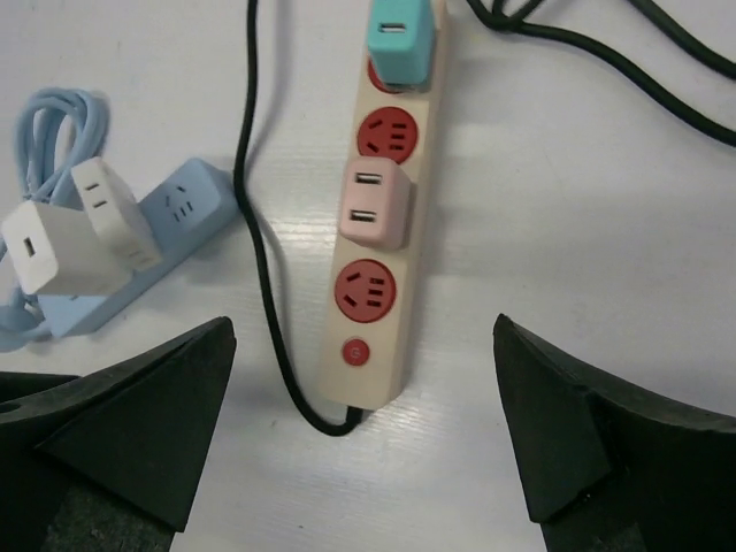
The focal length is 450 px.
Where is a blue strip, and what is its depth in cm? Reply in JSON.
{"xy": [173, 219], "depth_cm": 30.7}
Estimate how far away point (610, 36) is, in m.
0.257
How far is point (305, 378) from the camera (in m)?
0.298
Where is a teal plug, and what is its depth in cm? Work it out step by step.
Pixel: (400, 40)
Endpoints: (366, 44), (432, 44)
Apparent size = 432 - 366 = 66 px
Actual size ~ 3.3 cm
Distance = focal length * actual size / apparent size = 450 * 3.3 / 66 = 22.5 cm
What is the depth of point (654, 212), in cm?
24.3
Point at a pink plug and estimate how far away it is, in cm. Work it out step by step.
Pixel: (375, 201)
Endpoints: (369, 246), (383, 157)
Apparent size = sqrt((383 - 369)**2 + (246 - 157)**2) = 90 px
Actual size ~ 4.5 cm
Distance = focal length * actual size / apparent size = 450 * 4.5 / 90 = 22.5 cm
